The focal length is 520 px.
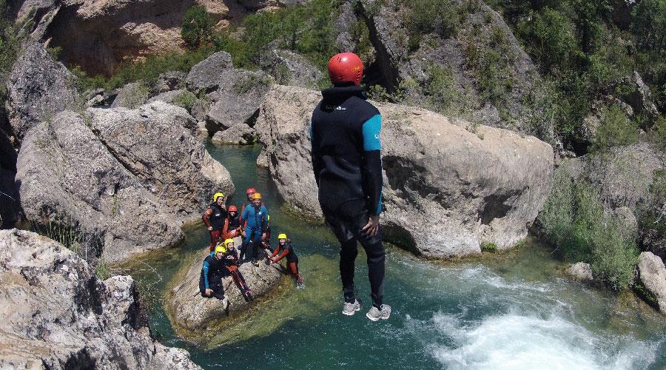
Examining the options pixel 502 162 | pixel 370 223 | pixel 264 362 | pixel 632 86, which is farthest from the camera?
pixel 632 86

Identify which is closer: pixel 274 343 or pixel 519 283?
pixel 274 343

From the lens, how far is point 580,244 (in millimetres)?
12648

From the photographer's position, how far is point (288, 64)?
84.4 feet

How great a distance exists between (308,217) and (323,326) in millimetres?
4849

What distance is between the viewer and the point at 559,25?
2178 cm

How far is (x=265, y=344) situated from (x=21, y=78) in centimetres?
1164

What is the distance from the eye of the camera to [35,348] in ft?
9.55

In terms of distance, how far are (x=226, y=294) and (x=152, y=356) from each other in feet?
18.9

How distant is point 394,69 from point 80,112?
12604mm

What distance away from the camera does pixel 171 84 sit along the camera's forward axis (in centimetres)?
3181

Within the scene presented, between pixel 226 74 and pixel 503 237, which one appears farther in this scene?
pixel 226 74

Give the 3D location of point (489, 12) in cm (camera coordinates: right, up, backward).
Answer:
(681, 749, -2269)

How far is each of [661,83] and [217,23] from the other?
2887cm

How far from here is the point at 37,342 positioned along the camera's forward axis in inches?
119

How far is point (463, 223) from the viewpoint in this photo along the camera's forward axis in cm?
1262

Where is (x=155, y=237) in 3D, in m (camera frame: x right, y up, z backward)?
(-4.23, -1.26, -12.38)

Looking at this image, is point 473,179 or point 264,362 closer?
point 264,362

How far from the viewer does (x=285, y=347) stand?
30.3 ft

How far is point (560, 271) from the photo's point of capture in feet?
40.3

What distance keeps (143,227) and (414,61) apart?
13305mm

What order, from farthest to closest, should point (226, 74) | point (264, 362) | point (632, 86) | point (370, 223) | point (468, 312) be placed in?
point (226, 74), point (632, 86), point (468, 312), point (264, 362), point (370, 223)

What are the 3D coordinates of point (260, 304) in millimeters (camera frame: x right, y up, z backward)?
(-1415, -2344, -10227)
